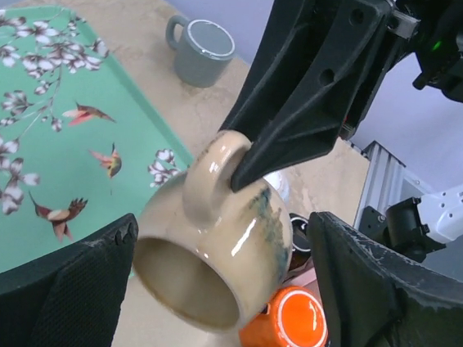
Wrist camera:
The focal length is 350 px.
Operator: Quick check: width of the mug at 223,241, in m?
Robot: 0.109
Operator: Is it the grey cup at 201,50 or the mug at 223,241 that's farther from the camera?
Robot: grey cup
